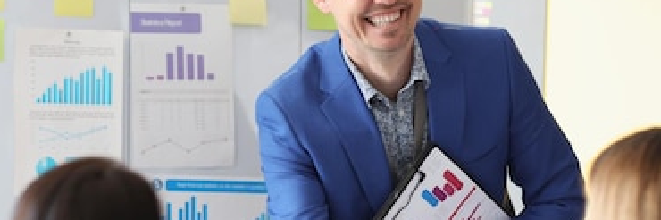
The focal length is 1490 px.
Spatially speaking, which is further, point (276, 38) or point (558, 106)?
point (558, 106)

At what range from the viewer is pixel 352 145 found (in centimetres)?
303

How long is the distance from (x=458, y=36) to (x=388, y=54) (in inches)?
8.5

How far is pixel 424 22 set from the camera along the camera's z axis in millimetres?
3226

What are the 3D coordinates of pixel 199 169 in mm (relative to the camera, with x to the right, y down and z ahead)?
(-317, 142, 3592)

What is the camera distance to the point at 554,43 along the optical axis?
17.8 ft

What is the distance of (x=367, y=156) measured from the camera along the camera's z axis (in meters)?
3.02

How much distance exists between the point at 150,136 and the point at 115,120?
0.31 ft

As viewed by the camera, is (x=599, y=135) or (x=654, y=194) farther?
(x=599, y=135)

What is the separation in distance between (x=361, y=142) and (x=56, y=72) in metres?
0.84

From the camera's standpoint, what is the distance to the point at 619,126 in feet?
16.4

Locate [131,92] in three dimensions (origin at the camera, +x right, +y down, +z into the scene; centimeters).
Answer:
(-47, -4, 355)

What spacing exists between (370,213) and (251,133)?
0.67 meters

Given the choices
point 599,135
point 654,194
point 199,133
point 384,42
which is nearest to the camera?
point 654,194

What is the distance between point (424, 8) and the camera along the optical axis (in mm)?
3762

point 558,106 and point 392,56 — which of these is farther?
point 558,106

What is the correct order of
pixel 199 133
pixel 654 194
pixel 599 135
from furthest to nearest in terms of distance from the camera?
pixel 599 135 → pixel 199 133 → pixel 654 194

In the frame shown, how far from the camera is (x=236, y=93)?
3.62 metres

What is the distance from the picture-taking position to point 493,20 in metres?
5.74

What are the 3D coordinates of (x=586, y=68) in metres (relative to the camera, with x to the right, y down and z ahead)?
(0.89, -0.14, 5.18)

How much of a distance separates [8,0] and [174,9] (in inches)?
15.3

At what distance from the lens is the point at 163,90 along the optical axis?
3.56m

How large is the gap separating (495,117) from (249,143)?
2.50 feet
